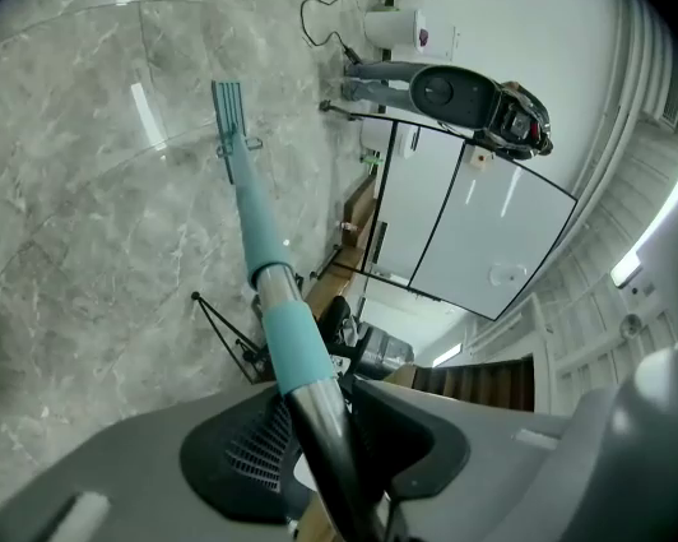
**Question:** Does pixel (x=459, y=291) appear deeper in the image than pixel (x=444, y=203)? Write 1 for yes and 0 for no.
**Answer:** 1

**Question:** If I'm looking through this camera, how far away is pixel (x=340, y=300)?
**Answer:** Looks like 1.00m.

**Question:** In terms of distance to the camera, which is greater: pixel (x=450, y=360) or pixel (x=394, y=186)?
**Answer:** pixel (x=450, y=360)

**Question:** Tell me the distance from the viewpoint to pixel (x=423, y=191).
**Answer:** 2.21m, roughly.

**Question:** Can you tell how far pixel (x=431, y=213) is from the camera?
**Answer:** It's roughly 2.34m from the lens.

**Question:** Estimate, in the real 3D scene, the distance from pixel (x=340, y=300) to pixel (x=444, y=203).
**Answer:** Roughly 0.93m.

